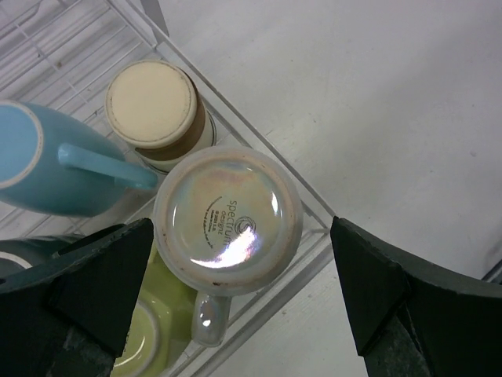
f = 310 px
Gripper aimed at the upturned white mug at [227, 212], within 2.8cm? Yep.
so is the light blue mug at [43, 169] left of the tool tip or what Yep.
Under 8cm from my fingertips to the brown cup at [157, 110]? Nope.
to reach the yellow-green cup at [149, 334] do the jaws go right? Nope.
Robot, how far forward along the tool axis is the light blue mug at [43, 169] from your fingertips, in centimetres? A rough figure will do. For the fingertips to be even with the light blue mug at [43, 169], the arm must advance 6cm.
